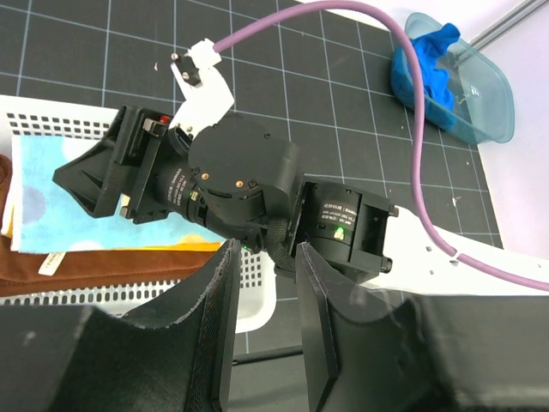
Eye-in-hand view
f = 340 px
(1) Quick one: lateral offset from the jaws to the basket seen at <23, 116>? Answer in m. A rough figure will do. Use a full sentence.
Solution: Measured sideways from the fingers, the position of the basket seen at <23, 116> is 0.27 m left.
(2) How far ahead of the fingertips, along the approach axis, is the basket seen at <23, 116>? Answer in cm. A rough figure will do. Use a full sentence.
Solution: To be level with the basket seen at <23, 116>, the gripper must still advance 23 cm.
